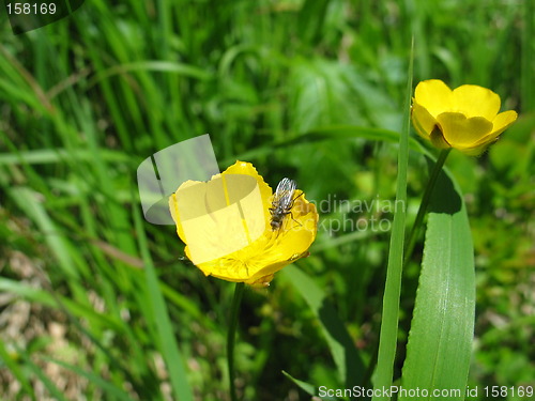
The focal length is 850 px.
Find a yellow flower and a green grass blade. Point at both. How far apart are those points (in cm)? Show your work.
Yellow flower: pixel (240, 226), depth ≈ 15.1 cm
Green grass blade: pixel (330, 327), depth ≈ 15.9 cm
Difference in the image plane ≈ 2.5 cm
Depth difference = 15.9 − 15.1 = 0.8 cm
Straight-line distance = √(difference in the image plane² + depth difference²) = √(2.5² + 0.8²) = 2.6 cm
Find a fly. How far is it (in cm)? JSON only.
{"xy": [281, 202], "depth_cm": 13.9}
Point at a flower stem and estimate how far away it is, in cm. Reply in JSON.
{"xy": [425, 203], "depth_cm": 13.8}
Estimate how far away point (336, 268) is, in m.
0.230
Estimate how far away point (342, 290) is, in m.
0.223
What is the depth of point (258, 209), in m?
0.147
